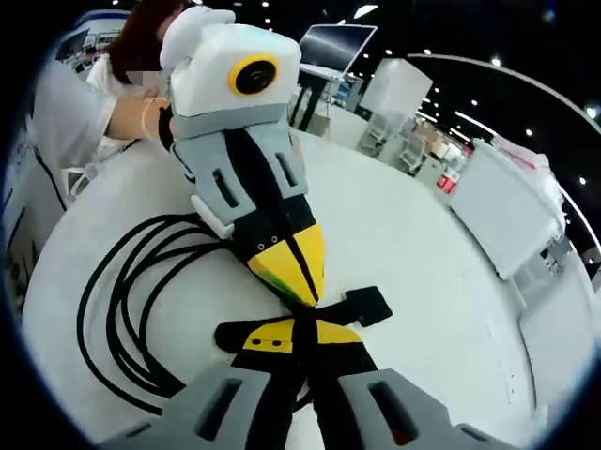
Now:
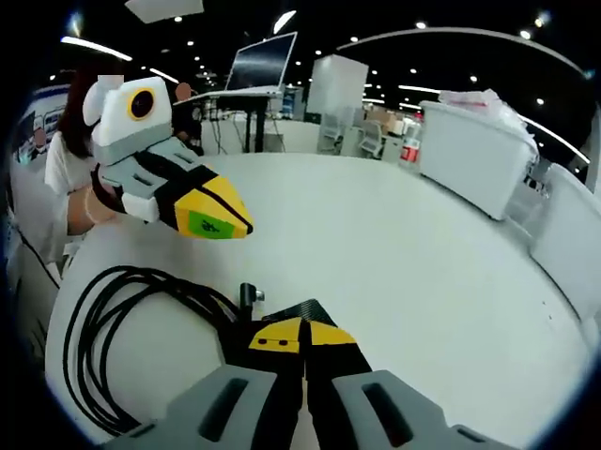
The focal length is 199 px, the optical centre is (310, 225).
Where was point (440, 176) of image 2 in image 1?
[467, 217]
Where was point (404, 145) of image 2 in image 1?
[443, 174]
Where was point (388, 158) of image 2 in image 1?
[423, 178]
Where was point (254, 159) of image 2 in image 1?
[297, 137]
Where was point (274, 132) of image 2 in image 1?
[324, 115]
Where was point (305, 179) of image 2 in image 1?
[342, 175]
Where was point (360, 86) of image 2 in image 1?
[418, 98]
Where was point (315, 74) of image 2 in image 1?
[379, 72]
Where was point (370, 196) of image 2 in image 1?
[398, 214]
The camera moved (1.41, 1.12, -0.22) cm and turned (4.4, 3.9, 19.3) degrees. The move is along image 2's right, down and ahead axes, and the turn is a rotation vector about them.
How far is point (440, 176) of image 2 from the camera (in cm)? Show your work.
In image 1: (467, 217)
Lens distortion: too large to triangulate
Depth ≈ 53.3 cm
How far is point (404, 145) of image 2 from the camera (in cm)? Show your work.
In image 1: (443, 174)
Lens distortion: too large to triangulate
Depth ≈ 61.5 cm
